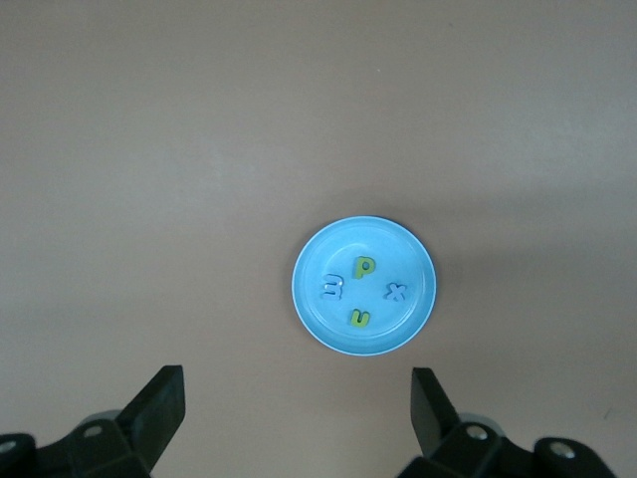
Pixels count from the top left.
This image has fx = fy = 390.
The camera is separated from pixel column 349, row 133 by 54 cm.
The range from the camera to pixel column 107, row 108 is 55 cm.
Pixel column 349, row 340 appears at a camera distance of 57 cm.
